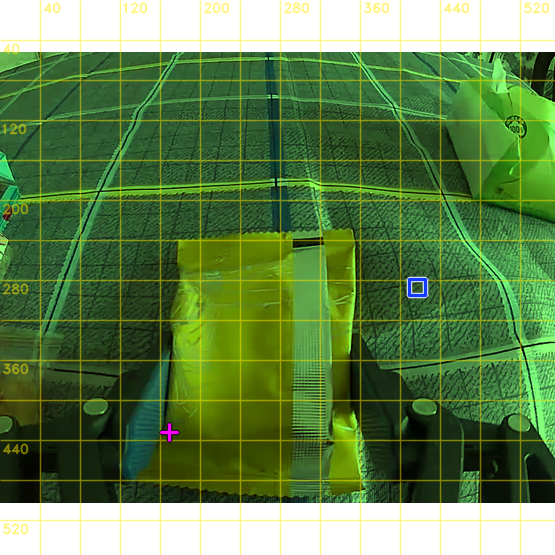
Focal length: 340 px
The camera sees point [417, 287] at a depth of 14.5 centimeters.
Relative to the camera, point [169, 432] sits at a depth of 9.6 centimeters.
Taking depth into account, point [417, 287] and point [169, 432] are 11.7 centimeters apart.
